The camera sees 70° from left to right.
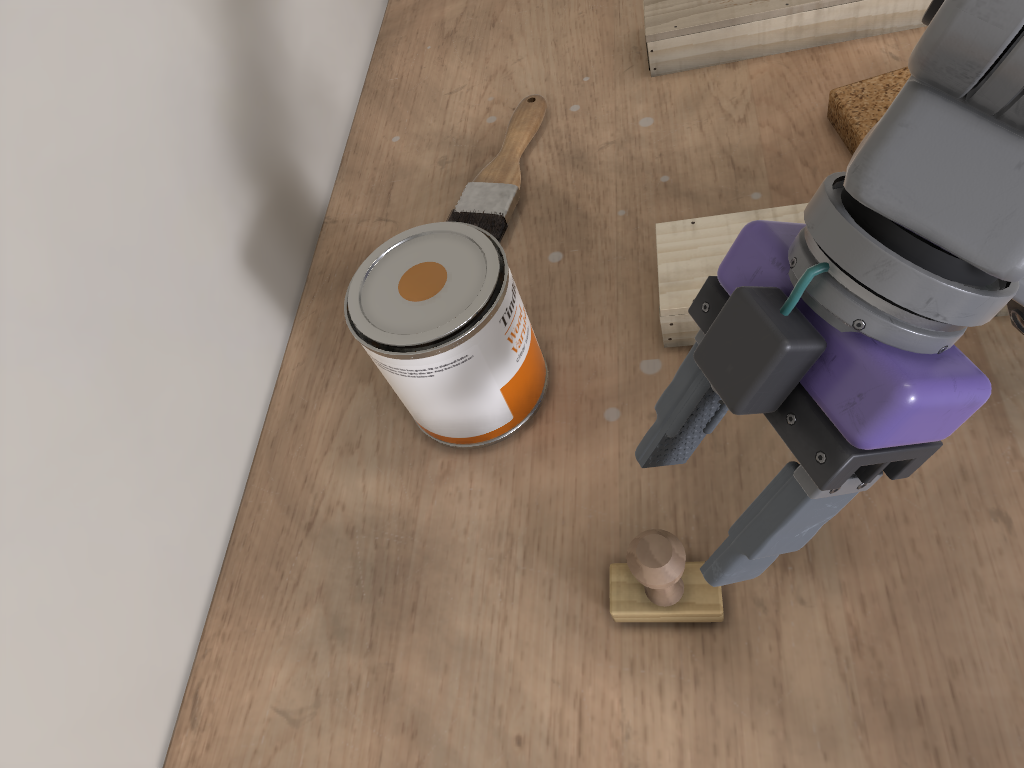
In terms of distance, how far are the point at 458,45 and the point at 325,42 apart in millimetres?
152

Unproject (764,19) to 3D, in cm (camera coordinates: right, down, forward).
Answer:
(22.3, -32.2, 64.8)

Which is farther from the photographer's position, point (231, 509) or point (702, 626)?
point (231, 509)

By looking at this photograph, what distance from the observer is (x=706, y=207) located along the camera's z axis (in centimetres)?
59.2

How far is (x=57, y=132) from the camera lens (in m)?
0.418

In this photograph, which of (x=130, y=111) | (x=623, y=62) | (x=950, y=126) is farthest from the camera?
(x=623, y=62)

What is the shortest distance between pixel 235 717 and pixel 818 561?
36.5cm

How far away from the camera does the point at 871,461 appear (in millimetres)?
250

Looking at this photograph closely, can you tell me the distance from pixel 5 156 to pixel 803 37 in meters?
0.624

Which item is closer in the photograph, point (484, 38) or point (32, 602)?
point (32, 602)

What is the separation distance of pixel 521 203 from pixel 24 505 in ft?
1.435

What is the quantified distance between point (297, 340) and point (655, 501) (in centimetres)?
33.8

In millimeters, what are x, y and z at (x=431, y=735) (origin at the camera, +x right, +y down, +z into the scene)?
(-46, 202, 422)

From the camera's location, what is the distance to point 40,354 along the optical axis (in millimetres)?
395

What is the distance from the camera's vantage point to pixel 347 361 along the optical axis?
0.600 metres

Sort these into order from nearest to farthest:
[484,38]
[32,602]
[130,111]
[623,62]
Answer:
[32,602], [130,111], [623,62], [484,38]

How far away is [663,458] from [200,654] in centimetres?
34.0

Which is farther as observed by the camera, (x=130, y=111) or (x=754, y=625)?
(x=130, y=111)

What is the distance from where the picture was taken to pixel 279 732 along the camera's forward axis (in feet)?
1.462

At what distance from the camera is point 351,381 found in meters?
0.587

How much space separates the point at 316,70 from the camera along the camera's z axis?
2.384 feet

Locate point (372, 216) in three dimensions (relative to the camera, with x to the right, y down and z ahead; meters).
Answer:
(-0.132, -0.158, 0.695)

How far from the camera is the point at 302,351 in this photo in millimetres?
620
